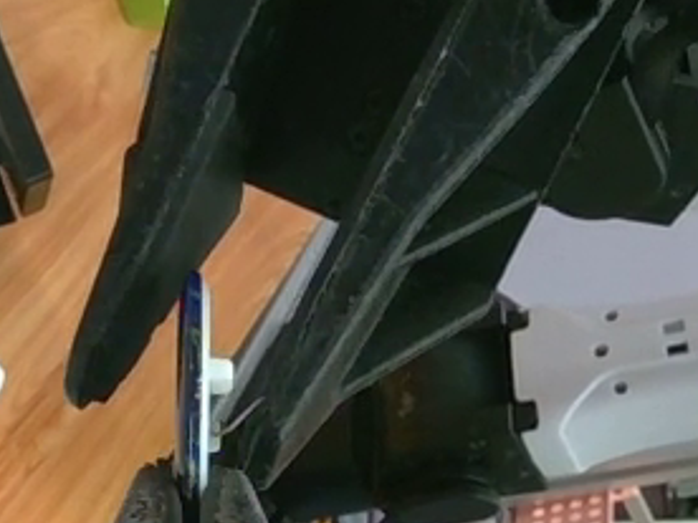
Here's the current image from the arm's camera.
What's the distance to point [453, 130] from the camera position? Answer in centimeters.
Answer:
16
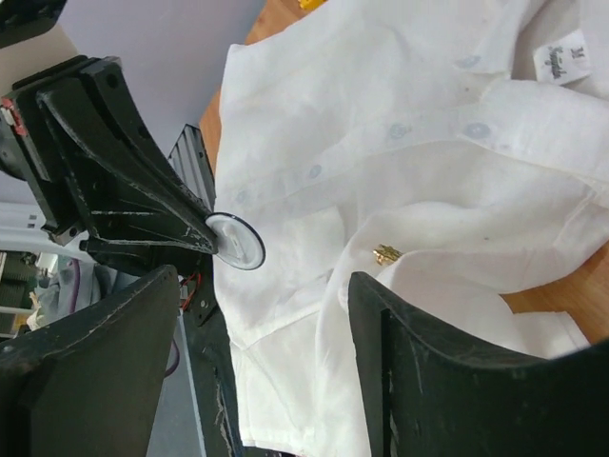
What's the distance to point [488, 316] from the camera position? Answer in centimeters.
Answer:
21
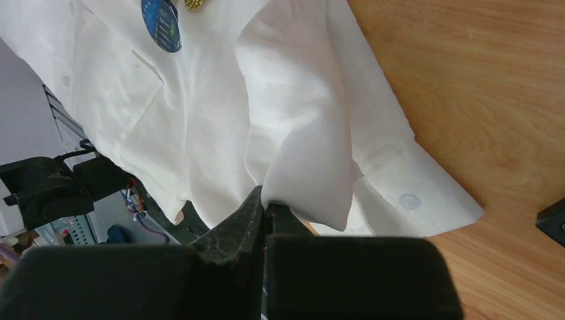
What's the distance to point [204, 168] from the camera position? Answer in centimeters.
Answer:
22
